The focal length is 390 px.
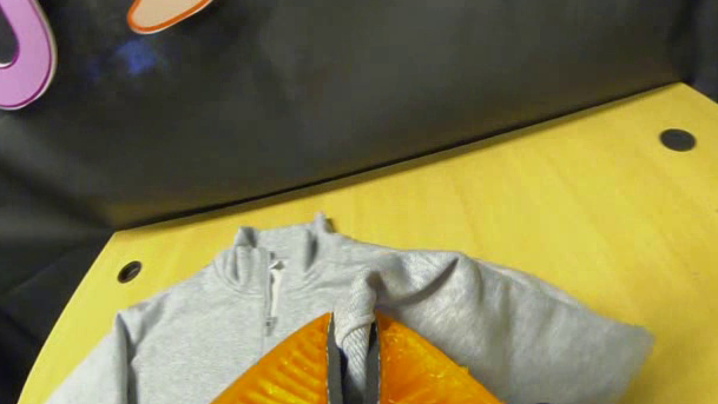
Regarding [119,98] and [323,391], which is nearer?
[323,391]

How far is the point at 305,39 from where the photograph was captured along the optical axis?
41.2 centimetres

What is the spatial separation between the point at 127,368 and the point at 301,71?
47.8 cm

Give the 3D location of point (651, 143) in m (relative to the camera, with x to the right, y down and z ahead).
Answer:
(0.403, -0.076, 0.401)

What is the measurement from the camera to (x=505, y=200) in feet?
1.428

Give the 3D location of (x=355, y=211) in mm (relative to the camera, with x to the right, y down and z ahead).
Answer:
(-5, 15, 516)

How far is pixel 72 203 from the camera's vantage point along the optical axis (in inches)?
21.78

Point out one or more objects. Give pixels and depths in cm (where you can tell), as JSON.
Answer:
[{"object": "grey garment", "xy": [185, 337], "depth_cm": 39.4}, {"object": "yellow worktop", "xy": [717, 266]}]

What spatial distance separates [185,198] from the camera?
1.910ft

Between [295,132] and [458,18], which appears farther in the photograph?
[295,132]

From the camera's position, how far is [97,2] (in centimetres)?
33.4

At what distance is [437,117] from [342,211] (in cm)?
19.7

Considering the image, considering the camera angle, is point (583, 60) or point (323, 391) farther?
point (583, 60)

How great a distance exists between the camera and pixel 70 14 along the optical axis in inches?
13.20

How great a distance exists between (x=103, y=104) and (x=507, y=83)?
576mm

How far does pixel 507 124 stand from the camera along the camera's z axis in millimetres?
501

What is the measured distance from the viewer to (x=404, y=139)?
518 millimetres

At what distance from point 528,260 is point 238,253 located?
13.61 inches
